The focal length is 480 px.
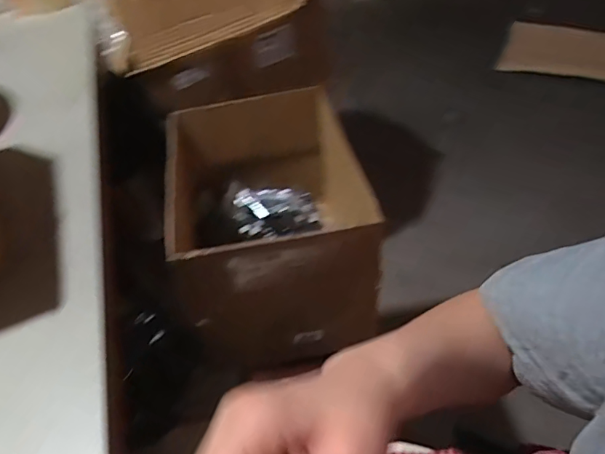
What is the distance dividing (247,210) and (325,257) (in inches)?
10.09

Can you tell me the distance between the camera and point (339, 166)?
837mm

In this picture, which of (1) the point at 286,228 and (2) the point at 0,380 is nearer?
(2) the point at 0,380

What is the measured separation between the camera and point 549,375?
1.068 ft

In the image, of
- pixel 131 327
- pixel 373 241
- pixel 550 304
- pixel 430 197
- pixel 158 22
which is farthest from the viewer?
pixel 430 197

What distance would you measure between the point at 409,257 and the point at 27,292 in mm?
1029

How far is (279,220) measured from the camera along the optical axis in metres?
0.794

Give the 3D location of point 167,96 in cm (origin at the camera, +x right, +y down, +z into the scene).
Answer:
(-25.1, -24.3, 87.8)

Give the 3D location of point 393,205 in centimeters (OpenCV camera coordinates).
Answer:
(32.2, -7.6, 172.1)

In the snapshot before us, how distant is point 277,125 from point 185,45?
227 mm

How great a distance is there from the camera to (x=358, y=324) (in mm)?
633

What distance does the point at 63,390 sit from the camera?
0.409 metres

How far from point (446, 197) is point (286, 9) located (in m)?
1.097

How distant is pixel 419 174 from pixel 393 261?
523mm

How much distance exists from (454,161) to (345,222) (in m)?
1.017

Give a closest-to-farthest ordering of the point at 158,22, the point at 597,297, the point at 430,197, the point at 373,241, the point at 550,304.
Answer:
the point at 597,297 → the point at 550,304 → the point at 373,241 → the point at 158,22 → the point at 430,197

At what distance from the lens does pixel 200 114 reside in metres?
0.736

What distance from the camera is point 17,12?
86.3 cm

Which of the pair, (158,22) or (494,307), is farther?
(158,22)

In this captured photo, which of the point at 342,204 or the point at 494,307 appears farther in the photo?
the point at 342,204

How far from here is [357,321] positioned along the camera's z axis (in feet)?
2.072

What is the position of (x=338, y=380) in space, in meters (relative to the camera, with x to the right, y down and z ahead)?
(0.019, 0.082, 0.257)

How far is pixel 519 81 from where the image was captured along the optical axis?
2.103 m
